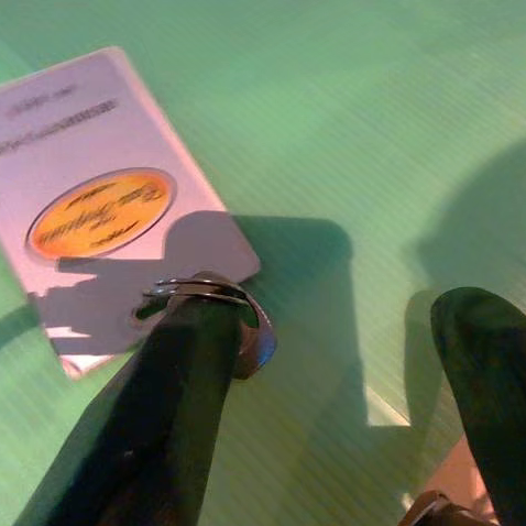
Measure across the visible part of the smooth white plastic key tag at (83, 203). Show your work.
Physical size ≈ 5.5 cm
Opposite edges: (1, 247), (187, 150)
Apparent size = sqrt((187 - 1)^2 + (247 - 150)^2) = 210 px
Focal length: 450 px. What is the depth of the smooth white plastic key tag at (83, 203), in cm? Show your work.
Depth = focal length * physical size / apparent size = 450 * 5.5 / 210 = 11.8 cm
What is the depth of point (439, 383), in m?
0.114
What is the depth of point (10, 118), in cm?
13.2
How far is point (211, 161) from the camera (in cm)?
13.6
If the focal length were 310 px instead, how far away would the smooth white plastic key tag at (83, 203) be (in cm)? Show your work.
Depth = focal length * physical size / apparent size = 310 * 5.5 / 210 = 8.1 cm
